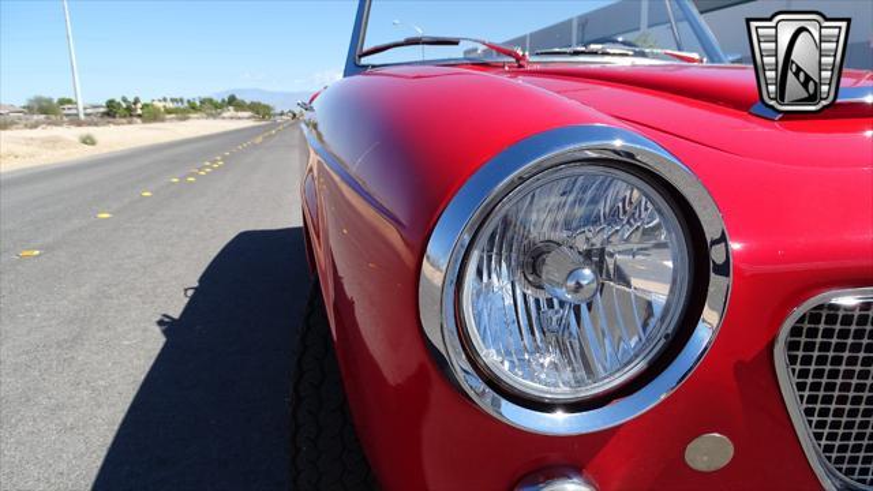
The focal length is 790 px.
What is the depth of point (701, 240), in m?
0.578
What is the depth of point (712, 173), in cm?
62.3
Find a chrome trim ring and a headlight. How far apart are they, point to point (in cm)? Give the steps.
Chrome trim ring: at (476, 213), depth ≈ 54.8 cm
Headlight: at (574, 281), depth ≈ 58.1 cm
Gap across the image ≈ 8.9 cm
Depth gap = 58.1 − 54.8 = 3.3 cm
Distance = √(gap across the image² + depth gap²) = √(8.9² + 3.3²) = 9.5 cm
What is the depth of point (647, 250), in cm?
59.1
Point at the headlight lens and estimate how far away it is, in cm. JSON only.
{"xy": [574, 283], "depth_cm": 58.1}
